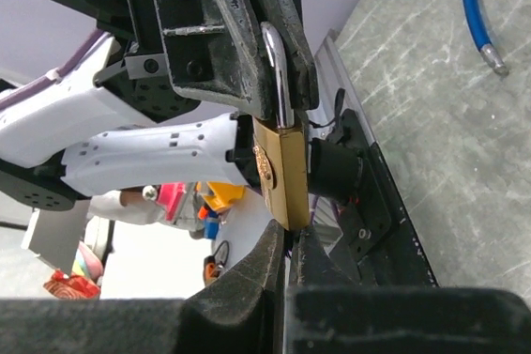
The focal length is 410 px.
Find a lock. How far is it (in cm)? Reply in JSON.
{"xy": [280, 143], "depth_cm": 11.3}
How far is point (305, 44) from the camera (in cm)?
11.2
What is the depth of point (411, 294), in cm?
3.4
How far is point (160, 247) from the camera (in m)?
2.679
